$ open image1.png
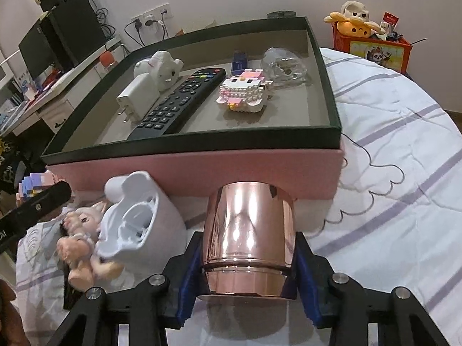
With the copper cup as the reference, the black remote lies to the left in the picture.
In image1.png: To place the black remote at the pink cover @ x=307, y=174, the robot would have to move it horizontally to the right in the image.
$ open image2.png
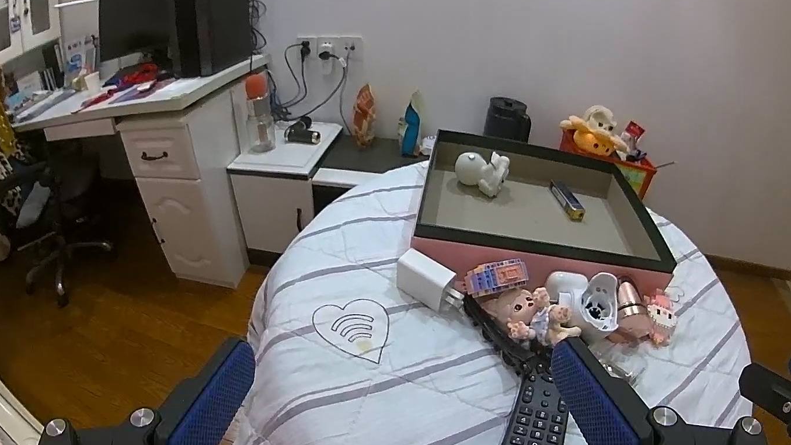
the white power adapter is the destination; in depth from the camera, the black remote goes farther
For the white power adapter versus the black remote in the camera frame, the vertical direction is up.
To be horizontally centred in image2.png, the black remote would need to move left.
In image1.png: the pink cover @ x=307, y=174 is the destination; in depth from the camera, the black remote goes closer
